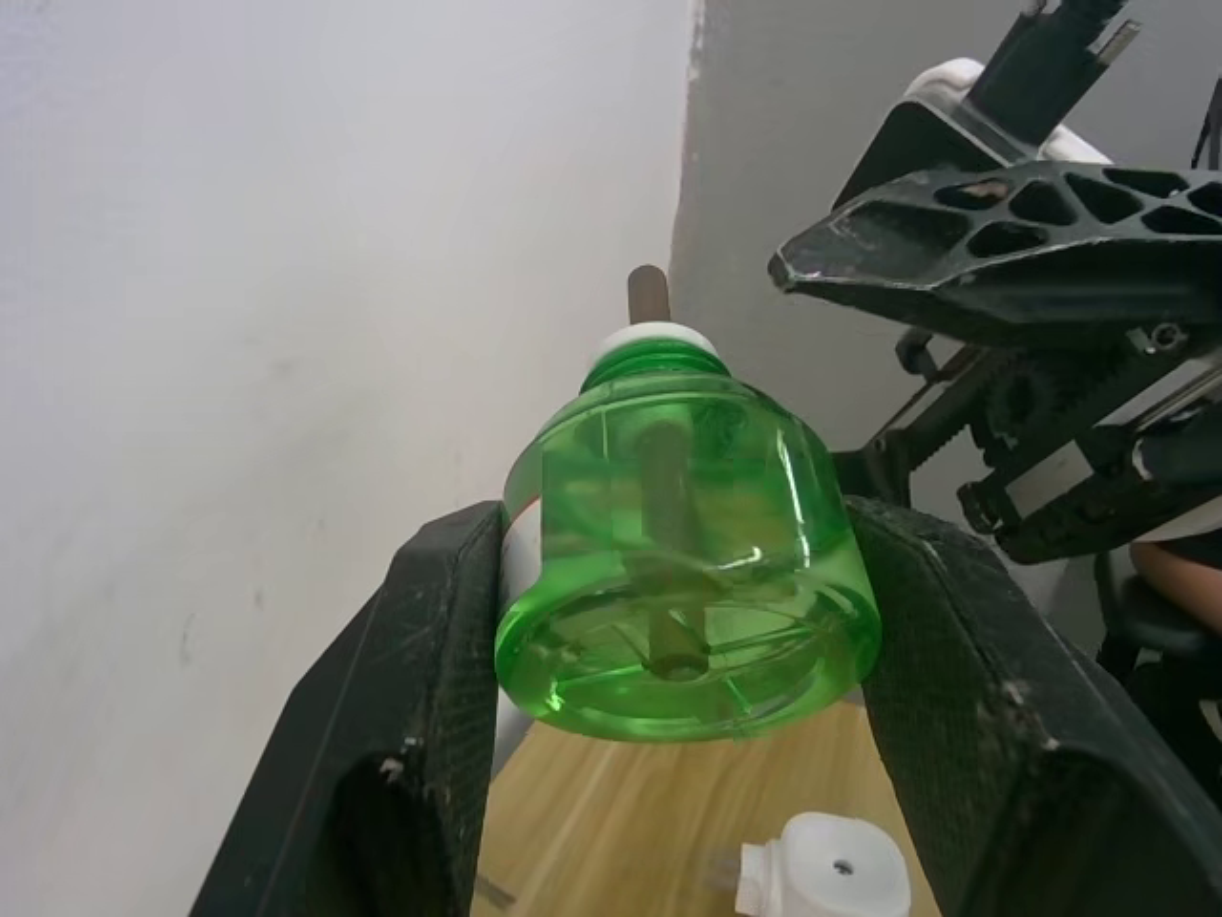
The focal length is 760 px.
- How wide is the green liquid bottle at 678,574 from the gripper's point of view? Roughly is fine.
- About 4 cm.
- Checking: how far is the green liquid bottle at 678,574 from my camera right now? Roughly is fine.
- I'd estimate 7 cm.
